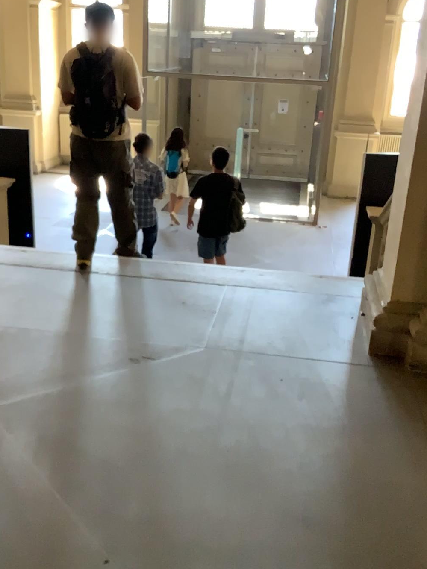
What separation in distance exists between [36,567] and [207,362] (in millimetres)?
1529

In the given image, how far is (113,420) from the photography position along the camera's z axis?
112 inches

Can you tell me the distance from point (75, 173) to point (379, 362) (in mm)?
2466

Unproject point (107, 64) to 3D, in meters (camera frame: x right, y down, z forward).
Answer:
(-0.68, -1.42, 4.44)

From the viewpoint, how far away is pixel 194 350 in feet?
11.6

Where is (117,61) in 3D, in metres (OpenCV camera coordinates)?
(-0.62, -1.44, 4.46)

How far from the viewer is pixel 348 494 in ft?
8.03

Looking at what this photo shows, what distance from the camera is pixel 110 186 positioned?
475 centimetres

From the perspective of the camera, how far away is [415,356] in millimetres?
3420

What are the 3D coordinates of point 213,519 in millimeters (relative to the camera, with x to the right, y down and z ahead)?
(-1, 776, 2273)

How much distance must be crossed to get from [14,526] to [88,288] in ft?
7.32

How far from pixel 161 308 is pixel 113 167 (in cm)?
121

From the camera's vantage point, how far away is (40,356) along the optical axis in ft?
11.0

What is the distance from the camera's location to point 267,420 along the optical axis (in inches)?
114

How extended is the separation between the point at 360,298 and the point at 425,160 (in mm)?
1159

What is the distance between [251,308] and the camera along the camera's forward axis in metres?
4.11

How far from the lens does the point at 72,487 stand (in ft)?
7.85
